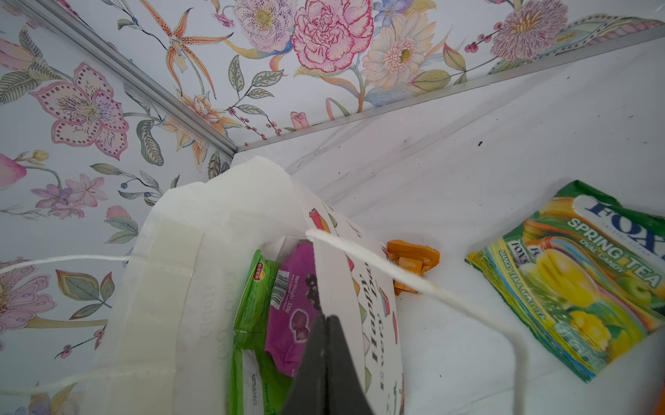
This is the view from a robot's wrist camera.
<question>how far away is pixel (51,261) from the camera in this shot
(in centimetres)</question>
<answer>41.6</answer>
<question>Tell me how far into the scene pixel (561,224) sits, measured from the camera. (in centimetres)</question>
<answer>25.2</answer>
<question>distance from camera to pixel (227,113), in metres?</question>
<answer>0.606</answer>
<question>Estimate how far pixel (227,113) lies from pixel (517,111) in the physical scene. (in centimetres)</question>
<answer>60.6</answer>
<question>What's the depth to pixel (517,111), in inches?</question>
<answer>13.6</answer>
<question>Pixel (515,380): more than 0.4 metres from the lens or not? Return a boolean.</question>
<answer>False</answer>
